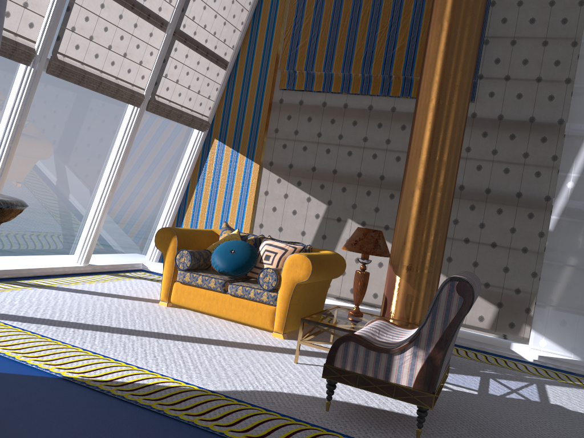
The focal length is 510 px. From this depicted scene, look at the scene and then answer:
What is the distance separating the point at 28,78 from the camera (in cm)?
483

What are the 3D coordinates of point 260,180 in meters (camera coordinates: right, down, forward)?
(-0.60, -0.63, 7.28)

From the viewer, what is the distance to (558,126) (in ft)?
19.3

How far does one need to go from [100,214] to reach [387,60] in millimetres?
4146

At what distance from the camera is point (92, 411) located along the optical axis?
2.65 meters

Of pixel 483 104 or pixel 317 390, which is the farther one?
pixel 483 104

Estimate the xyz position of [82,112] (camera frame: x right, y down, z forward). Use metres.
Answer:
(-11.89, -6.04, 27.34)

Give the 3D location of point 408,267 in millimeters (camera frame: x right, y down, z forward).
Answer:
(973, 394, 4656)

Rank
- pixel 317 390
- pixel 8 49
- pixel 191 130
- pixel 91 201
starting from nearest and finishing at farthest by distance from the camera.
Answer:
pixel 317 390 → pixel 8 49 → pixel 91 201 → pixel 191 130

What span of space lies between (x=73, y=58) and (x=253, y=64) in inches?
110

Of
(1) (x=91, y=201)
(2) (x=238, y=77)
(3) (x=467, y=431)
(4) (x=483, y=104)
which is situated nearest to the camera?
(3) (x=467, y=431)

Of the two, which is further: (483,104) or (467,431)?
(483,104)

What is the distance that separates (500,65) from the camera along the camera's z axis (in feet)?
20.1

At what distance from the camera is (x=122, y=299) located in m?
5.27

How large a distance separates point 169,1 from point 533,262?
5.26 meters

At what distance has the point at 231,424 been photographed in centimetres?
274

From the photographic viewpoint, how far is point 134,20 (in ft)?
18.5

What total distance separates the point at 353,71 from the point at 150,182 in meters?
26.4

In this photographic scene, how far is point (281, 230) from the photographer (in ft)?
23.4

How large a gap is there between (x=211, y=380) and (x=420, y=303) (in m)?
2.14

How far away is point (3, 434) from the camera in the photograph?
2289 mm

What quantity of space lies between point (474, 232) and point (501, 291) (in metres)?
0.77
